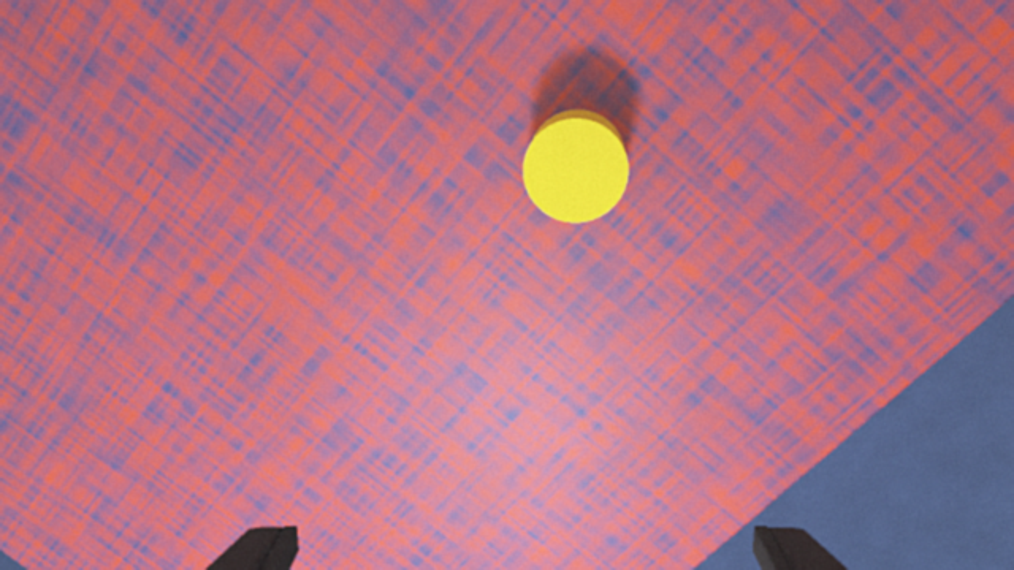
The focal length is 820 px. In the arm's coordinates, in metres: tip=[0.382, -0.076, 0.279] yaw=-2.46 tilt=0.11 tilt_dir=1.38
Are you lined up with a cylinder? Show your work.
Cylinder: at (575, 167)
Where the gripper would land: (569, 192)
Error right in the picture ≈ 0.002 m
Error up in the picture ≈ 0.012 m
Picture right, in the arm's axes = (cos(yaw), sin(yaw)) = (cos(-2.46), sin(-2.46)) = (-0.777, -0.630)
Picture up, in the arm's axes = (-sin(yaw), cos(yaw)) = (0.630, -0.777)
Move = error right · picture right + error up · picture up = 0.002 · (-0.777, -0.630) + 0.012 · (0.630, -0.777) = (0.006, -0.011) m
Goal = tip + move = (0.382, -0.076) + (0.006, -0.011) = (0.388, -0.087) m
Distance to move = √(0.006² + (-0.011)²) = 0.013 m
Lined up (within 0.02 m)? 0.013 < 0.02, so yes
